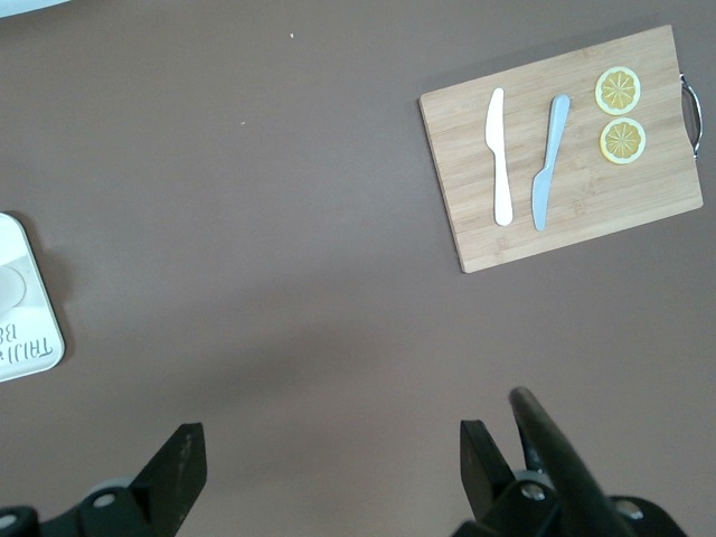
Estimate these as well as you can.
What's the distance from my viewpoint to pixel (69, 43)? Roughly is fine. About 22 in
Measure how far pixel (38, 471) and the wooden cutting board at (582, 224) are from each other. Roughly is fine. About 33 in
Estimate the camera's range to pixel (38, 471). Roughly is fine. About 24 in
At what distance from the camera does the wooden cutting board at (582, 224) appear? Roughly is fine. About 22 in
